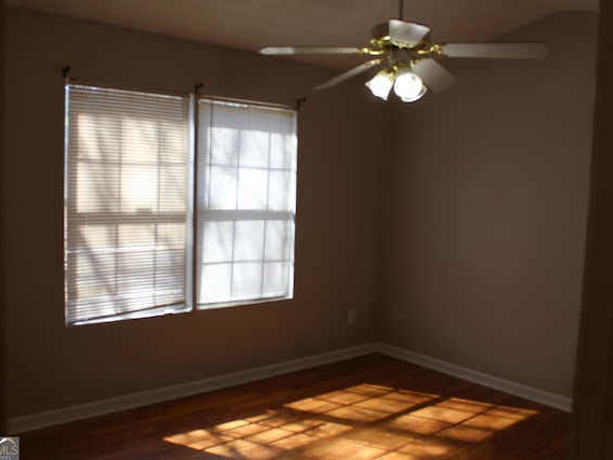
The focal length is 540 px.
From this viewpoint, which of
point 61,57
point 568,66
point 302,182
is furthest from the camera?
point 302,182

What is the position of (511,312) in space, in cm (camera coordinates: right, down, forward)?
(153, 62, 409)

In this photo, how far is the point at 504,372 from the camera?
415cm

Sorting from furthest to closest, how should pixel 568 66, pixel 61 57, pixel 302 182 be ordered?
pixel 302 182 → pixel 568 66 → pixel 61 57

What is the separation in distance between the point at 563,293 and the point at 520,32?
1.91 m

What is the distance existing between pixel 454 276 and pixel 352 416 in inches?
59.9

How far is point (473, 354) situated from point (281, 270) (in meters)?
1.67

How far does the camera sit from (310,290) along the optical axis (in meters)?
4.54

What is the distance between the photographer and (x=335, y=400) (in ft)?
12.7

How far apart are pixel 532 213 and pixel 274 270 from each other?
197cm

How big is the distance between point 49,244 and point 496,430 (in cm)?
297

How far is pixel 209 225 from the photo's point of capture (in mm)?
3902

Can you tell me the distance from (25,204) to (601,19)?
3.17 meters

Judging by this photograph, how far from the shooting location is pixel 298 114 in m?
4.32

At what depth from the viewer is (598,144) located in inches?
23.0

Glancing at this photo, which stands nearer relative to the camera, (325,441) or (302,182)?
(325,441)

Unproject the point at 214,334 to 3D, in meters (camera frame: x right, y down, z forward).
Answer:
(-0.67, 0.77, 3.96)

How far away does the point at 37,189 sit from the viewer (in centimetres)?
313

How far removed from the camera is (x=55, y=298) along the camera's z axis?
323cm

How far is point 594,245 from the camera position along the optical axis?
583 millimetres

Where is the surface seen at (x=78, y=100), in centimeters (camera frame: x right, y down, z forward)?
(-138, -78, 325)

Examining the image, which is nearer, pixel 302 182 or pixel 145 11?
pixel 145 11
